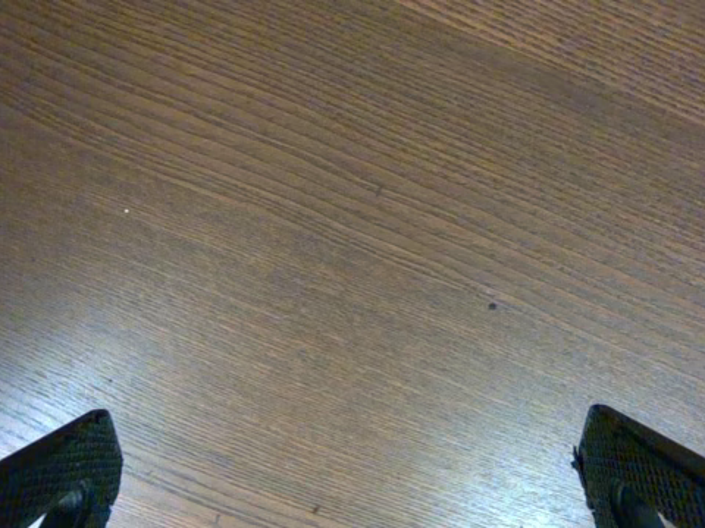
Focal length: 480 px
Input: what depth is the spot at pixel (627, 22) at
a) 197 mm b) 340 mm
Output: a
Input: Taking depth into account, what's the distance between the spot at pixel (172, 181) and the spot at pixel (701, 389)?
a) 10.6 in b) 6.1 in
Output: a
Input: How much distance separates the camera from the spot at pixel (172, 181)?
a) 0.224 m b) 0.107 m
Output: a
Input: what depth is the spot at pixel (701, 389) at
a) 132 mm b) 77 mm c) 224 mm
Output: c
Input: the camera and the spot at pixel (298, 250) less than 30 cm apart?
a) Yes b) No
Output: a
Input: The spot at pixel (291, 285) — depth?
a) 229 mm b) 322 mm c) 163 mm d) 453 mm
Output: a
